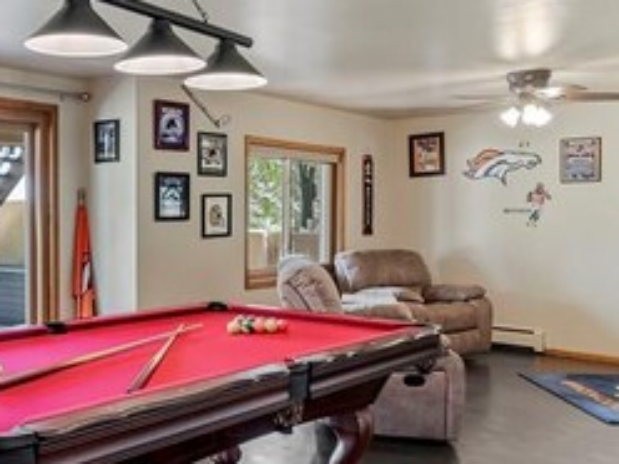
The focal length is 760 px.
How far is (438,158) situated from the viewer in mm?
8414

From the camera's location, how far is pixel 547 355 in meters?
7.70

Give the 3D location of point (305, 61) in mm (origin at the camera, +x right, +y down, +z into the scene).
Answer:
(-54, -1188, 5284)

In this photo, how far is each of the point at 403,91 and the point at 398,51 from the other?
5.48 ft

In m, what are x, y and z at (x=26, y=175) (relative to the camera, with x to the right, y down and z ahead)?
(-2.18, -0.43, 5.52)

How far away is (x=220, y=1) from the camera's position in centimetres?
366

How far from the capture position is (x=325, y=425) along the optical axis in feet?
15.4

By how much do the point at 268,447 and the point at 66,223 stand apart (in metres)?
2.41

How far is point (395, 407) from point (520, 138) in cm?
410

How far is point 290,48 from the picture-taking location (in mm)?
4857

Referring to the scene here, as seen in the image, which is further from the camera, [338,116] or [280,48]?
[338,116]

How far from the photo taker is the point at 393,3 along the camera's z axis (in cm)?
389

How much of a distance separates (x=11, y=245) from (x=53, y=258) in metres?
0.37

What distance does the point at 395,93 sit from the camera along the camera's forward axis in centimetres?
682

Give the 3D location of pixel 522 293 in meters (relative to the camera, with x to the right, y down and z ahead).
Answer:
(2.00, 0.58, 7.96)

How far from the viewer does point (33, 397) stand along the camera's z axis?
2208 mm

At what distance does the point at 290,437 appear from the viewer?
4584 mm

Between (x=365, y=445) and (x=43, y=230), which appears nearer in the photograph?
(x=365, y=445)

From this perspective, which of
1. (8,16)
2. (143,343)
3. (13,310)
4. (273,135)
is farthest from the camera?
(273,135)

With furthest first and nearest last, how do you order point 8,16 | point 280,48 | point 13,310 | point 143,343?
1. point 13,310
2. point 280,48
3. point 8,16
4. point 143,343

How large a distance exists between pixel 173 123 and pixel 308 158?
6.60 feet

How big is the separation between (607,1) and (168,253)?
338 centimetres

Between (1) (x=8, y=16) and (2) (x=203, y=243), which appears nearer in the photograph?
(1) (x=8, y=16)
